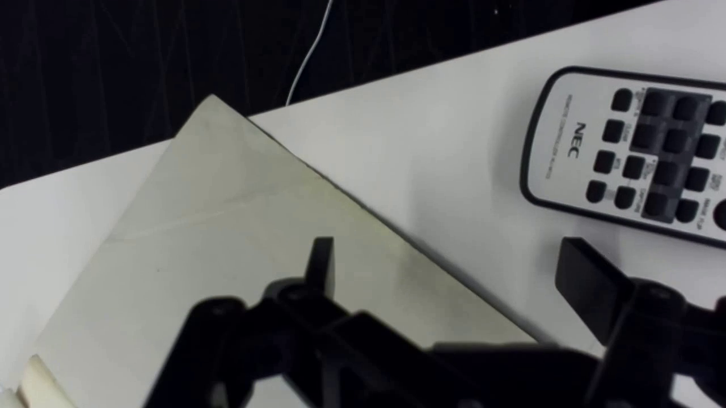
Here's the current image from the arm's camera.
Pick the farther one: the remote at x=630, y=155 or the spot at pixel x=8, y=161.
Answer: The spot at pixel x=8, y=161
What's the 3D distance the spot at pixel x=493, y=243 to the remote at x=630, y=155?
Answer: 6.0 cm
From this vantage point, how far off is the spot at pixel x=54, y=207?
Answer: 28.5 cm
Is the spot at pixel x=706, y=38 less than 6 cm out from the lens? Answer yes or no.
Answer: No
